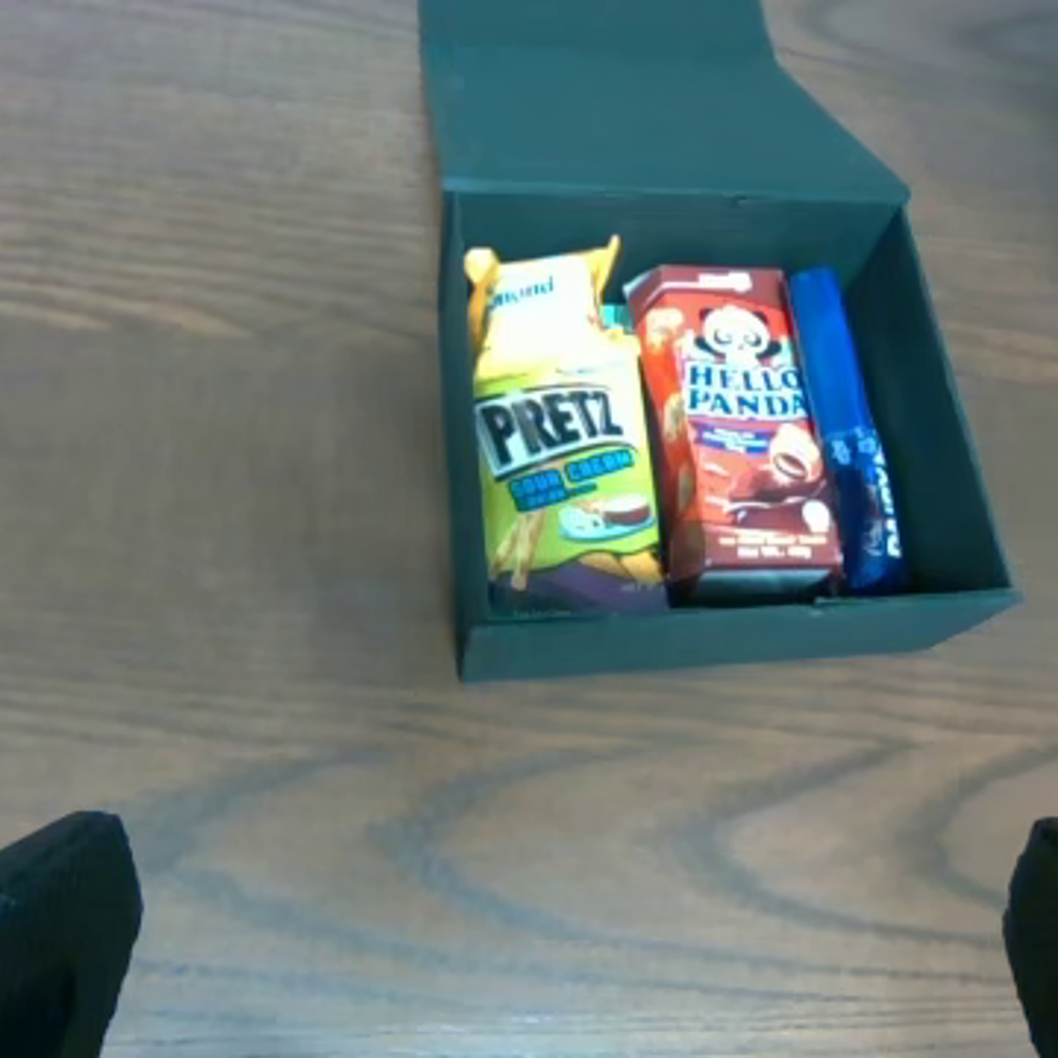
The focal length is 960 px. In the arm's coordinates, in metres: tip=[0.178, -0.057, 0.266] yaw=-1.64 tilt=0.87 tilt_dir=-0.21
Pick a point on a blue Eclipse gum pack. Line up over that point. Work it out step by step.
Blue Eclipse gum pack: at (830, 357)
Spot straight below the gripper: (437, 917)
Offset right in the picture: about 0.152 m
Offset up in the picture: about 0.224 m
Picture right, in the arm's axes = (cos(yaw), sin(yaw)) = (cos(-1.64), sin(-1.64)) = (-0.069, -0.998)
Picture up, in the arm's axes = (-sin(yaw), cos(yaw)) = (0.998, -0.069)
Move = offset right * picture right + offset up * picture up = 0.152 * (-0.069, -0.998) + 0.224 * (0.998, -0.069) = (0.213, -0.167) m
New position = tip + move = (0.178, -0.057) + (0.213, -0.167) = (0.391, -0.224) m
Distance to move = sqrt(0.213^2 + (-0.167)^2) = 0.271 m
Lined up to begin with (within 0.02 m)? 0.271 >= 0.02, so no
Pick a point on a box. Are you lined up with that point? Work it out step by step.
Box: at (621, 113)
Spot straight below the gripper: (437, 917)
Offset right in the picture: about 0.063 m
Offset up in the picture: about 0.352 m
Picture right, in the arm's axes = (cos(yaw), sin(yaw)) = (cos(-1.64), sin(-1.64)) = (-0.069, -0.998)
Picture up, in the arm's axes = (-sin(yaw), cos(yaw)) = (0.998, -0.069)
Move = offset right * picture right + offset up * picture up = 0.063 * (-0.069, -0.998) + 0.352 * (0.998, -0.069) = (0.347, -0.087) m
New position = tip + move = (0.178, -0.057) + (0.347, -0.087) = (0.525, -0.144) m
Distance to move = sqrt(0.347^2 + (-0.087)^2) = 0.358 m
Lined up (within 0.02 m)? 0.358 >= 0.02, so no
